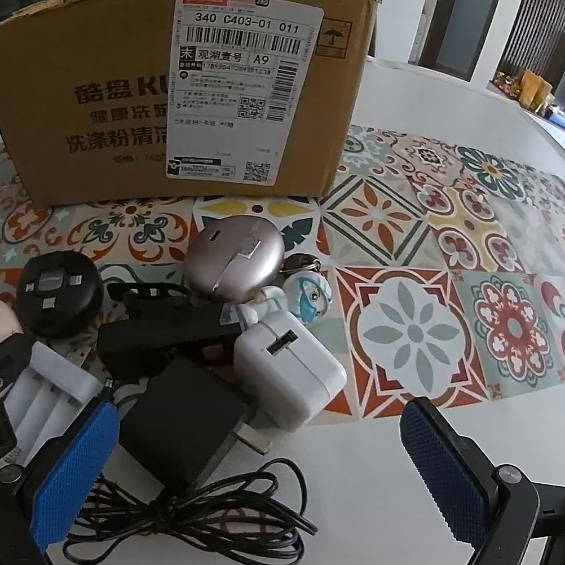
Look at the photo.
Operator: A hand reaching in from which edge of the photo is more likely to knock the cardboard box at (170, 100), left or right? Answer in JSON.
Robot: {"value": "left"}
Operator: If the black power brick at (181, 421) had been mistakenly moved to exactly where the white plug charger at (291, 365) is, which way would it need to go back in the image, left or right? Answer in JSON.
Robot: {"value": "left"}
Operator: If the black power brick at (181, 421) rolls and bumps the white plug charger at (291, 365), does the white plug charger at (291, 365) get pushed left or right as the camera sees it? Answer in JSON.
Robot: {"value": "right"}
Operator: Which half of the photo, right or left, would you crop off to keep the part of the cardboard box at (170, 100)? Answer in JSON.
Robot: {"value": "right"}
